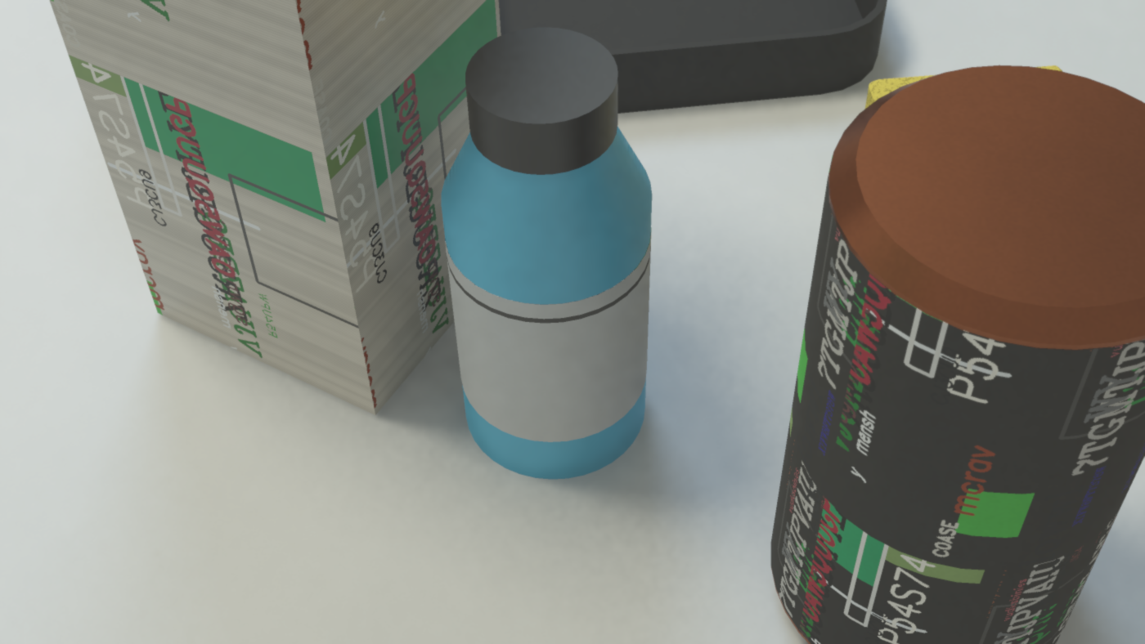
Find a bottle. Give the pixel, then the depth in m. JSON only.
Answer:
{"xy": [549, 257], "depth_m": 0.291}

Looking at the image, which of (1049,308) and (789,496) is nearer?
(1049,308)

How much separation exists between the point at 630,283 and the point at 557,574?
0.071 m

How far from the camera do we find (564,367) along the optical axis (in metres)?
0.315

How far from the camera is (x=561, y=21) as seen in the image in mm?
461

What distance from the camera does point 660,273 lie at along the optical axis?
0.391m

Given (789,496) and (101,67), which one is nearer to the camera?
(789,496)

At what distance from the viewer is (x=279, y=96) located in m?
0.289

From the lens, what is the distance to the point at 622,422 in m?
0.341

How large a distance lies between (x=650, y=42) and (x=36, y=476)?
224 millimetres

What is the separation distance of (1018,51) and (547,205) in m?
0.229

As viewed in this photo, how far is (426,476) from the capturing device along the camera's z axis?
0.347 meters

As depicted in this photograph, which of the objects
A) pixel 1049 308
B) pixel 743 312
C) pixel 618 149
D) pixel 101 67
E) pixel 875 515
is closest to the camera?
pixel 1049 308

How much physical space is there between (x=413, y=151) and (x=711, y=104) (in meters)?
0.138

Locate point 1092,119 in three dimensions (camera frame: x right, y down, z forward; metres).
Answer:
(0.088, -0.034, 0.244)

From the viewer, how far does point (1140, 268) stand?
0.221m

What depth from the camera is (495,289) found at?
300 millimetres

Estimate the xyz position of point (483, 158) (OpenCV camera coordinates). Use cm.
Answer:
(-1.8, -3.3, 28.8)
